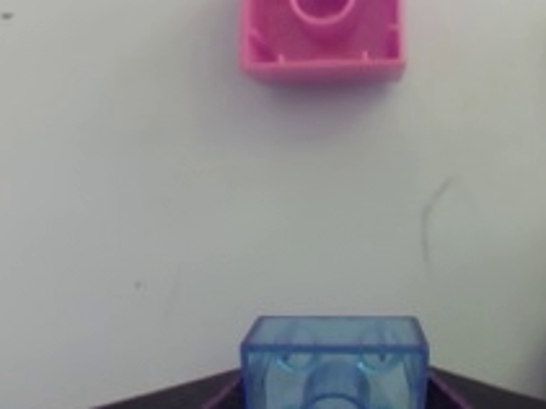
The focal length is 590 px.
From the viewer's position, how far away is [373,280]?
0.426 feet

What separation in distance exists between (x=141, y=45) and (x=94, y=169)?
0.106ft

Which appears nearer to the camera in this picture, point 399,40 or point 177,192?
point 399,40

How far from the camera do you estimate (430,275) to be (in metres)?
0.128

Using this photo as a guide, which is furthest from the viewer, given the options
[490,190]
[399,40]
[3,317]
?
[3,317]

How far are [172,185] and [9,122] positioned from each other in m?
0.050

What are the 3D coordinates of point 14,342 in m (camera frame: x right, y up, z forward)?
(-0.072, -0.037, 0.147)

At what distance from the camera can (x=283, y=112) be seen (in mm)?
132

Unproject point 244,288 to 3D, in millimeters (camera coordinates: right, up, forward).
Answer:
(-7, -19, 135)

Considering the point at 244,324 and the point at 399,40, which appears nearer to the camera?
the point at 399,40

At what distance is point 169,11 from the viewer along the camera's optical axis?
13.6 centimetres

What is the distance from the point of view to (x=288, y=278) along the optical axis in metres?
0.133

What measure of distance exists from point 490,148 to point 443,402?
0.064m

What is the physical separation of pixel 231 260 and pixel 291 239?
1.5cm

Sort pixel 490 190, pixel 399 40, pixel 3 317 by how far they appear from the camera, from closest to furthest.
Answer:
pixel 399 40, pixel 490 190, pixel 3 317

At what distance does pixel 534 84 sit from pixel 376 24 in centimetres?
4.1

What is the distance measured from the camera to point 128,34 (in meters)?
0.138

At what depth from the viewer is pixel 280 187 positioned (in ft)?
0.435

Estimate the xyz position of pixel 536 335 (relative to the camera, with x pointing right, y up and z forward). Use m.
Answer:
(0.061, -0.030, 0.124)

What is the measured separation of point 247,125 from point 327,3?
0.034 m

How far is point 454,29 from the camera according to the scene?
0.409 ft

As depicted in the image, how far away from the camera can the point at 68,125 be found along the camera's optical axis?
14.1 centimetres

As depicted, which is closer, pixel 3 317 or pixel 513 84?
pixel 513 84
